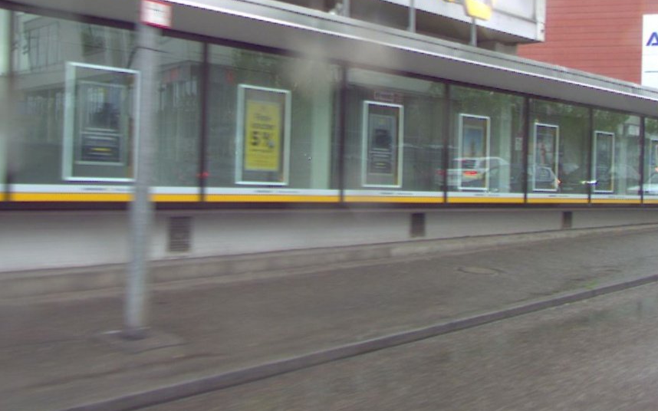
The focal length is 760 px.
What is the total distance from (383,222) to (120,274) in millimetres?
5142

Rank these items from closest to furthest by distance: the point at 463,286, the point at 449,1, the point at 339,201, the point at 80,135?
the point at 80,135, the point at 463,286, the point at 339,201, the point at 449,1

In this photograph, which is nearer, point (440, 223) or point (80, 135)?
point (80, 135)

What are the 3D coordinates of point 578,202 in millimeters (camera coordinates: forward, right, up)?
(15897, 4708, 83)

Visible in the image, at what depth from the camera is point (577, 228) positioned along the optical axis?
631 inches

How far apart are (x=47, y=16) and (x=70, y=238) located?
2.35 meters

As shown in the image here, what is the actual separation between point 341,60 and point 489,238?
4.56 m

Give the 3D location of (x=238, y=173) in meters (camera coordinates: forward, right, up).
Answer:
(9.76, -1.16, 0.39)

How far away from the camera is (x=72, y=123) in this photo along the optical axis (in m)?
7.90

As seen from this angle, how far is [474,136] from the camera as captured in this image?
13.8 metres

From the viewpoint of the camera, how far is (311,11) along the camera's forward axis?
9.14 meters

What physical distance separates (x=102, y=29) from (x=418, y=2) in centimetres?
558

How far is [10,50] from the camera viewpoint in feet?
27.0

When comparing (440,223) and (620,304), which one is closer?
(620,304)

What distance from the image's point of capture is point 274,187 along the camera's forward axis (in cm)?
982

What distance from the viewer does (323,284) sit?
8689 mm

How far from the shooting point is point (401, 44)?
1054cm

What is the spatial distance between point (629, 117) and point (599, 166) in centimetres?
200

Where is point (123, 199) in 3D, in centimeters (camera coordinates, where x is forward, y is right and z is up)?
(792, -219, 5)

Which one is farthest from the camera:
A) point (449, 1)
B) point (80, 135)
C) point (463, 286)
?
point (449, 1)

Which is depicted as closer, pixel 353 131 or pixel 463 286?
pixel 463 286

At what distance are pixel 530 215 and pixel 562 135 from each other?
1738mm

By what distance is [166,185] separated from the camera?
10039mm
